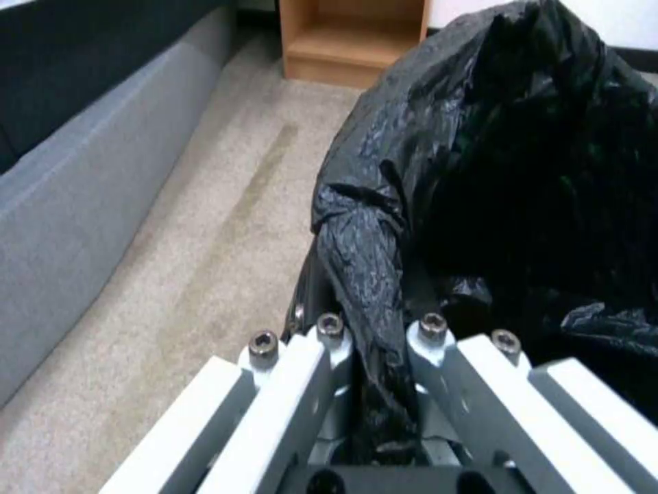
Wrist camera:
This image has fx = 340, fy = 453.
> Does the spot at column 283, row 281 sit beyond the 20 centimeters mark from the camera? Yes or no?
yes
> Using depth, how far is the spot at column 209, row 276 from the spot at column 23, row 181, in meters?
0.253
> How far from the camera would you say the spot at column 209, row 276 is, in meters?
0.559
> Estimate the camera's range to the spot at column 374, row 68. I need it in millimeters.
919
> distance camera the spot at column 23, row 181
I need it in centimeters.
41.6
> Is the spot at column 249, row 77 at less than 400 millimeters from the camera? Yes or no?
no
